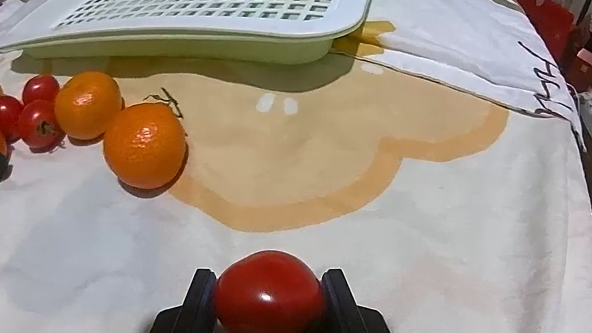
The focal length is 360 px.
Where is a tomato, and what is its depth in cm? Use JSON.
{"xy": [268, 296], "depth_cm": 9.8}
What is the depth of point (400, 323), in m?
0.11
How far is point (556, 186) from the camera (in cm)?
13.0
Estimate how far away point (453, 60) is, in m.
0.19
